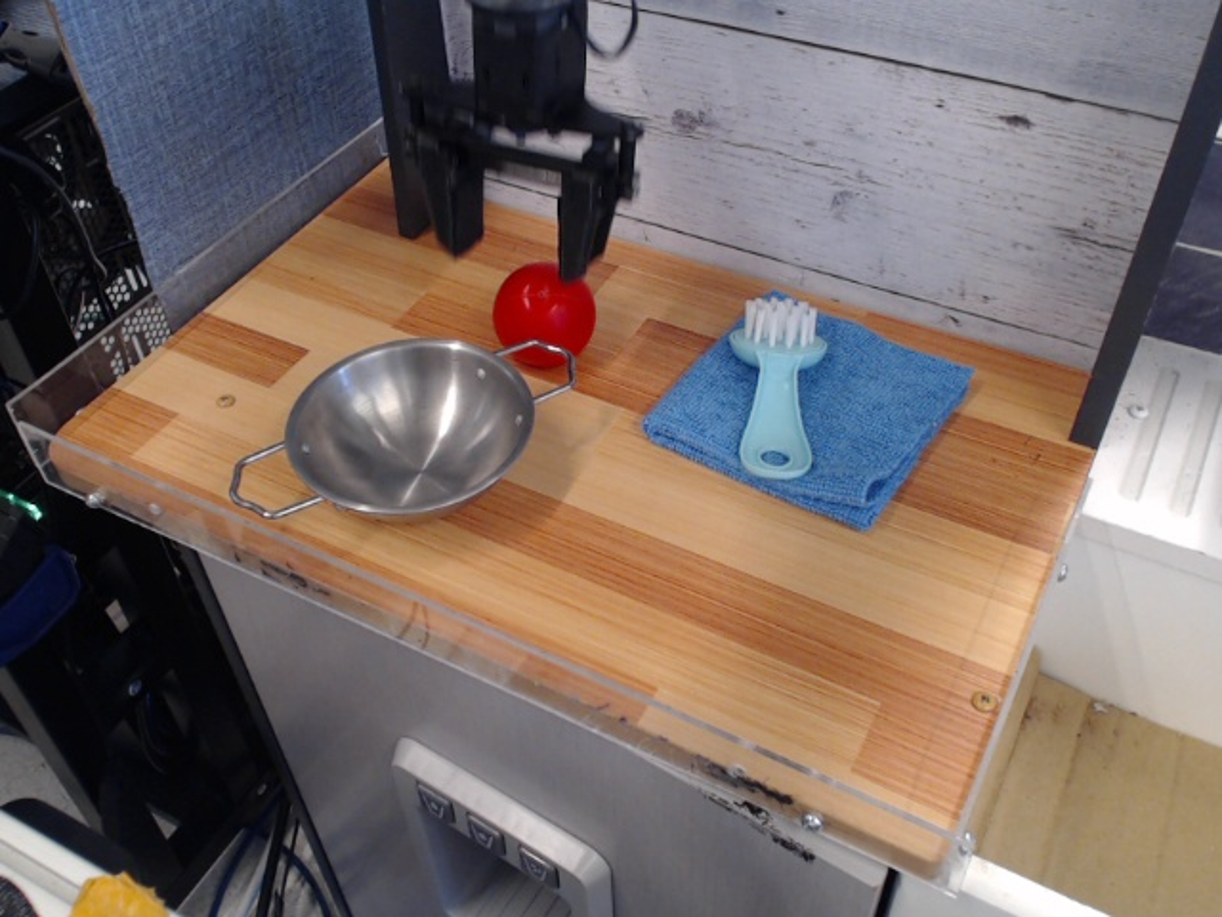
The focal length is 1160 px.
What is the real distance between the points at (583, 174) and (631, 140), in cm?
2.3
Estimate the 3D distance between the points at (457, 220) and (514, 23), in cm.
9.2
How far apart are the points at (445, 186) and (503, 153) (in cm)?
2.8
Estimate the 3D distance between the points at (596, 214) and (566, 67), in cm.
5.8
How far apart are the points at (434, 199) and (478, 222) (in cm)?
3.1
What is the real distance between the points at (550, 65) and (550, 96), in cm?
1.2
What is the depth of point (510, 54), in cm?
43.4
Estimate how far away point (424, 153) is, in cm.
47.1
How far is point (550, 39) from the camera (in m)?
0.435
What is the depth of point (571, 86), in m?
0.466
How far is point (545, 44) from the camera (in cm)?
43.1
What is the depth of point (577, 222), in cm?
46.2
